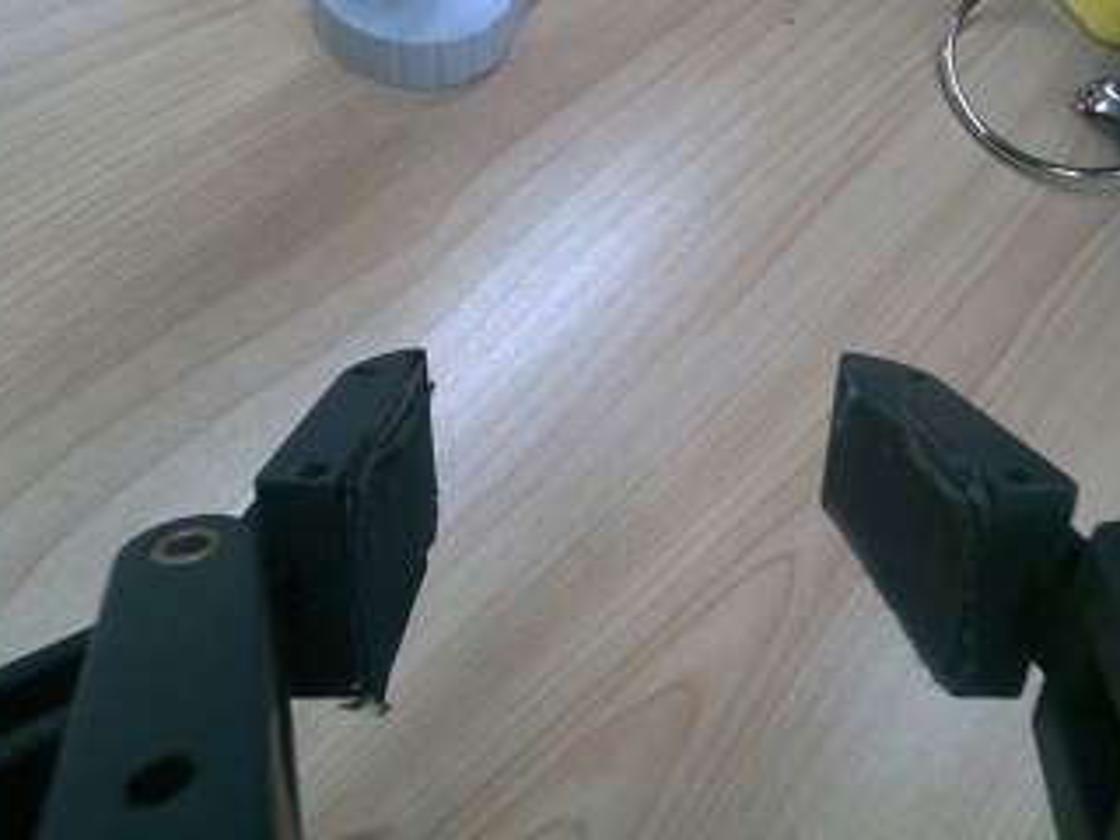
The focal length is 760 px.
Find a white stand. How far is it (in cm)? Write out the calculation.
Pixel: (421, 43)
Endpoints: (323, 45), (509, 45)
Span in the image = 509 - 323 = 186 px
Physical span ≈ 5.2 cm
Distance from the camera = focal length * physical span / span in the image = 760 * 5.2 / 186 = 21.2 cm
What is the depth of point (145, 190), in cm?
18.7
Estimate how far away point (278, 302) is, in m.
0.18
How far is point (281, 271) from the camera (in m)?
0.19
